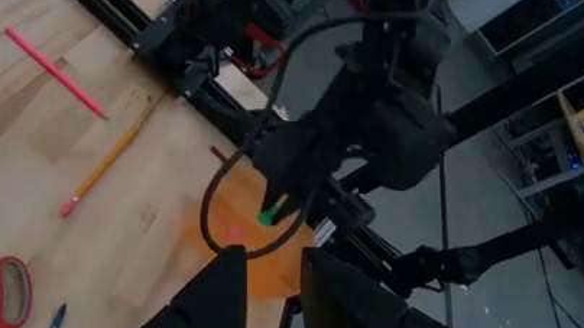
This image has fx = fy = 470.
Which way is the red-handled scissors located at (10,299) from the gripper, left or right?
left
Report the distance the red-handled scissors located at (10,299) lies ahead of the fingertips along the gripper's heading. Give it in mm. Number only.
298
